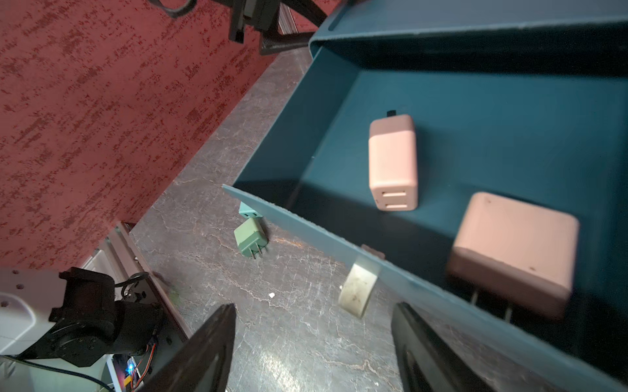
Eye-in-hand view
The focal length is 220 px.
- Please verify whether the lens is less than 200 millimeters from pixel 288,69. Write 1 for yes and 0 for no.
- 0
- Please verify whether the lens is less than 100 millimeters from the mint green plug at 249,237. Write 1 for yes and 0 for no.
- 0
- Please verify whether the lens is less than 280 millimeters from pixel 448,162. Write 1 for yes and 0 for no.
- 1
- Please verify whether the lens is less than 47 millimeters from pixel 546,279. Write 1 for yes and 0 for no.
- 0
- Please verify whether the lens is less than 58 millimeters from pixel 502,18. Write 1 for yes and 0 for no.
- 0
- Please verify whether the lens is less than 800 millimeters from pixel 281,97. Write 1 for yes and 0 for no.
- 1
